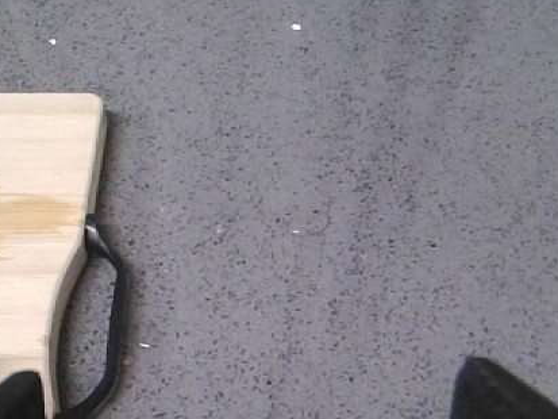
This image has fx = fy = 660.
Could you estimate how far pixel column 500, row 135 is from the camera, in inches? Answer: About 14.8 in.
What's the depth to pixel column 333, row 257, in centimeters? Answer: 31.9 cm, roughly.
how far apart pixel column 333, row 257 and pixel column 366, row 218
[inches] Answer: About 1.2 in.
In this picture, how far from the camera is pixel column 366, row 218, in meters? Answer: The camera is 0.335 m from pixel column 366, row 218.
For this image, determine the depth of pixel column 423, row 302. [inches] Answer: About 12.0 in from the camera.
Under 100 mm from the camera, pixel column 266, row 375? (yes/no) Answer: No
